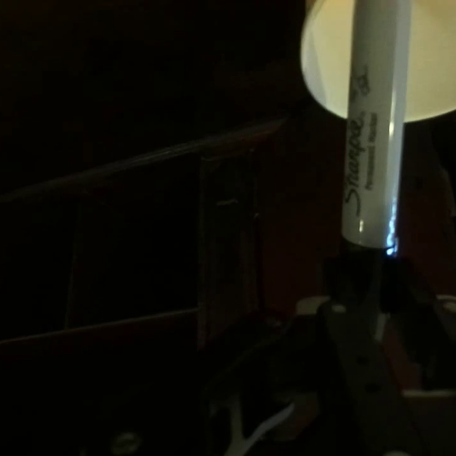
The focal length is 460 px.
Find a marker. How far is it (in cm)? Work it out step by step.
Position in the image: (377, 127)
Edge pixels: (347, 122), (403, 125)
Apparent span = sqrt((403 - 347)**2 + (125 - 122)**2) = 56 px
True span ~ 1.7 cm
Depth = focal length * true span / apparent span = 460 * 1.7 / 56 = 14.0 cm
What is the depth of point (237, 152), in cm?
38.2
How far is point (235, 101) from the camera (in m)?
0.35
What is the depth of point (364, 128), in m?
0.14
